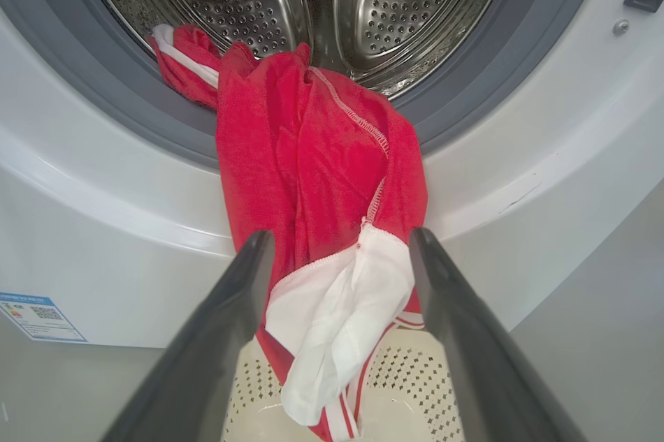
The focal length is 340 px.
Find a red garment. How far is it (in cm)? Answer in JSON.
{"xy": [307, 163], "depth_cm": 23.9}
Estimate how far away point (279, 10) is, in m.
0.47
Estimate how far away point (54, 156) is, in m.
0.24
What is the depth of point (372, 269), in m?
0.21
